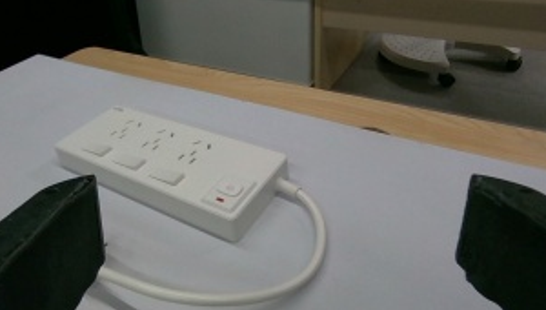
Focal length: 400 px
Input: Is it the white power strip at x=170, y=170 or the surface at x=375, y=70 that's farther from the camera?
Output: the surface at x=375, y=70
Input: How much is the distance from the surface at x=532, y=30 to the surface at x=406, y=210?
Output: 1229 mm
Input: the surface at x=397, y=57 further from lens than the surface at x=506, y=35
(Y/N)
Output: Y
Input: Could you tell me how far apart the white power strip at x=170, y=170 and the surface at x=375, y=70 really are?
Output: 1772 mm
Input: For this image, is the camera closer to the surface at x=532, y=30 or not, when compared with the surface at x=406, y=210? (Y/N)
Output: N
